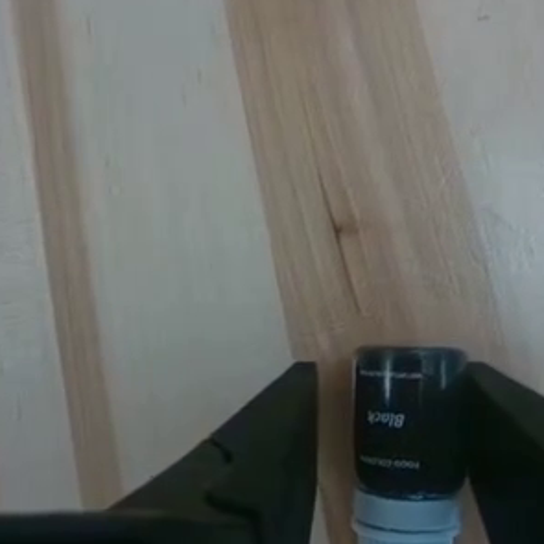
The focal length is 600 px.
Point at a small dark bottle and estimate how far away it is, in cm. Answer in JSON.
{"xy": [410, 461], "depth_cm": 8.7}
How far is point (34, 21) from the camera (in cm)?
11.3
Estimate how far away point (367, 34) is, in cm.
11.0
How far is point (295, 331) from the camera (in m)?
0.11
